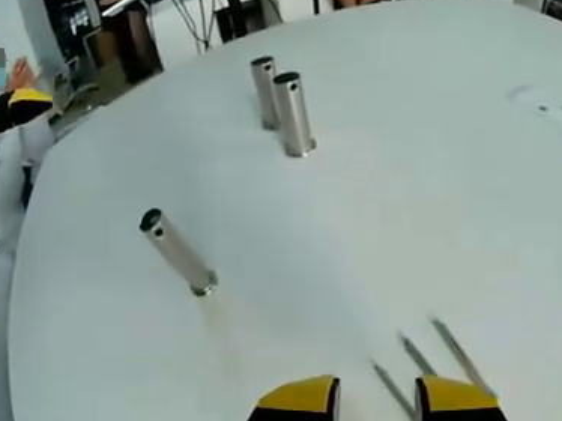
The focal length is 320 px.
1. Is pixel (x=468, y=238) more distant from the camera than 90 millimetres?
yes
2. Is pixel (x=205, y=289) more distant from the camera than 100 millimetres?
yes
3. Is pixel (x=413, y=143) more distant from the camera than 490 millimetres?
no
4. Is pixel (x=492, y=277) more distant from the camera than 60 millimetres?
yes
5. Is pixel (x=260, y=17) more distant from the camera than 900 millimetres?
yes
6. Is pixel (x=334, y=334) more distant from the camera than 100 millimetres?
yes
